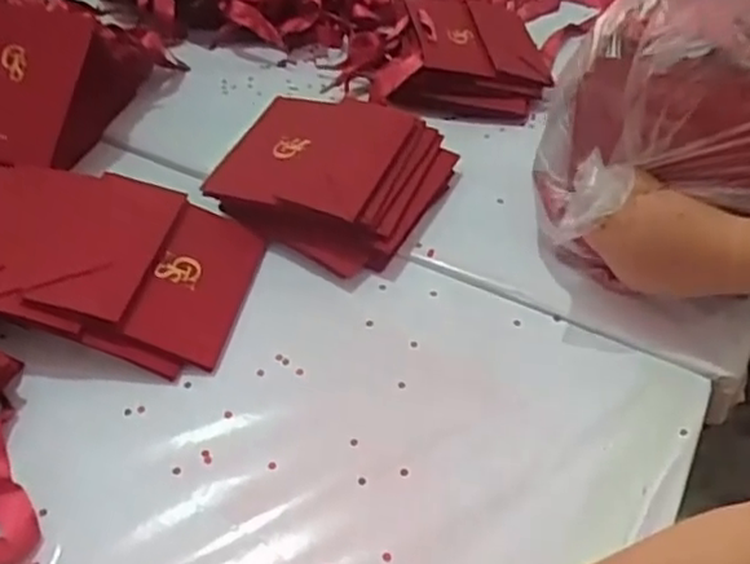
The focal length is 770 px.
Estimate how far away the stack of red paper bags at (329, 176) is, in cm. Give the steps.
Opposite edges: (391, 106), (283, 245)
Physical size ~ 14.8 cm
Size in the image = sqrt((391 - 283)**2 + (245 - 106)**2) = 176 px
Distance from the camera = focal length * physical size / size in the image = 770 * 14.8 / 176 = 64.8 cm
